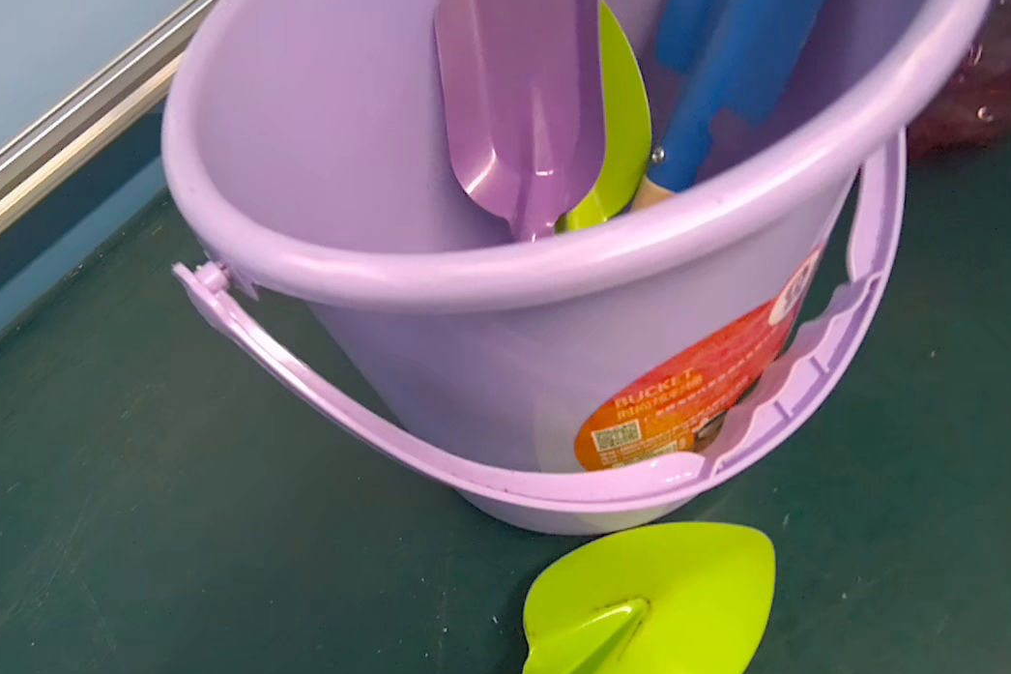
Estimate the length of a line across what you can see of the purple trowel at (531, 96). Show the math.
True span ≈ 6.2 cm
Edge pixels: (444, 106), (603, 88)
Span in pixels = sqrt((603 - 444)^2 + (106 - 88)^2) = 160 px
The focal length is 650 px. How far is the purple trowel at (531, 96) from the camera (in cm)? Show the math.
Depth = focal length * true span / span in pixels = 650 * 6.2 / 160 = 25.2 cm
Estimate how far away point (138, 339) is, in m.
0.406
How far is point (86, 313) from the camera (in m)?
0.434
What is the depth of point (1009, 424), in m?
0.246
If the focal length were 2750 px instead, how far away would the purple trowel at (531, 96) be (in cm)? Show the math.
Depth = focal length * true span / span in pixels = 2750 * 6.2 / 160 = 106.6 cm
